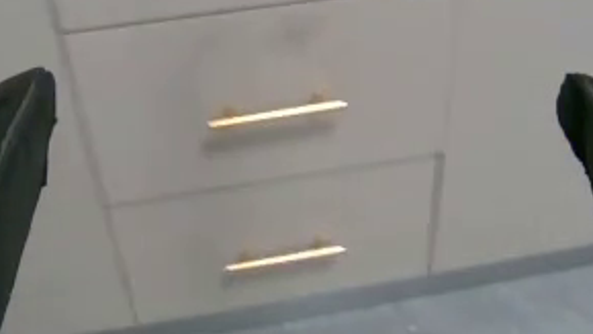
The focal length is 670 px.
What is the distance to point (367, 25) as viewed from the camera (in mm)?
666

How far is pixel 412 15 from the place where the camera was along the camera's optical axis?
2.196ft

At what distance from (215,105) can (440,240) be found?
373mm

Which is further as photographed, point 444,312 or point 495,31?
point 444,312

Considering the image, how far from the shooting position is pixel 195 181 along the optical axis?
29.26 inches

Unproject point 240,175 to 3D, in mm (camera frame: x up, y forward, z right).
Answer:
(-8, 752, -65)

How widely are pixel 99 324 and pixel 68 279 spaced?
91 millimetres

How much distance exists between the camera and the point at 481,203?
866 mm

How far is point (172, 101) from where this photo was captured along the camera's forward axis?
673mm

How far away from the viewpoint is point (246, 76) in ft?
2.205

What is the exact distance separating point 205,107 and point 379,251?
1.063 ft

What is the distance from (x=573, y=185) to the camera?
88.5 cm

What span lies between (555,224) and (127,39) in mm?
620

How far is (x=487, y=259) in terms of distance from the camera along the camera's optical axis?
939 millimetres

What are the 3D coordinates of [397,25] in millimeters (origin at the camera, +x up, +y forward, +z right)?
(143, 674, 100)

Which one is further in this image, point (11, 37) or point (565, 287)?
point (565, 287)

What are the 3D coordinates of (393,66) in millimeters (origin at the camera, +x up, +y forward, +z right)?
(106, 704, 100)

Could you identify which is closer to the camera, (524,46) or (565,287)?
(524,46)

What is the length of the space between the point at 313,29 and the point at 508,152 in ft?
1.015

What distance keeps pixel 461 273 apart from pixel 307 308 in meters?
0.235

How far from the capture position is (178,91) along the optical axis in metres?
0.668
